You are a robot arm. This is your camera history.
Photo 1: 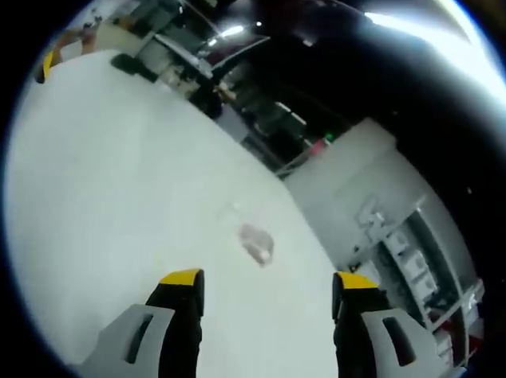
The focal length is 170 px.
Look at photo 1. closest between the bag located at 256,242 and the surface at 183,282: the surface at 183,282
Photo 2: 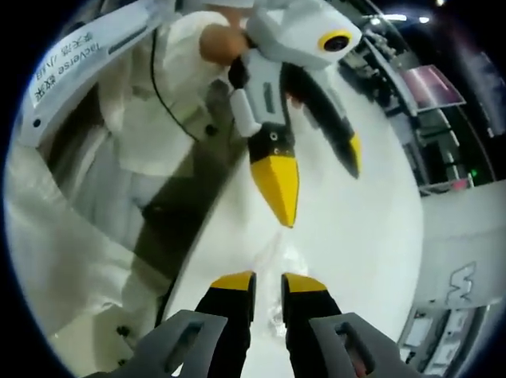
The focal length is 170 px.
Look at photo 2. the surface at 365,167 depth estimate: 27.7cm
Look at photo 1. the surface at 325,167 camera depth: 245.7cm
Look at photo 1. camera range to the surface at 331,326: 28.4cm
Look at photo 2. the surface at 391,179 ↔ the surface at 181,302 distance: 51.8cm
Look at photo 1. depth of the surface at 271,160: 248.2cm
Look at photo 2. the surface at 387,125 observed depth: 45.7cm
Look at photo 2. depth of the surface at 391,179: 35.4cm
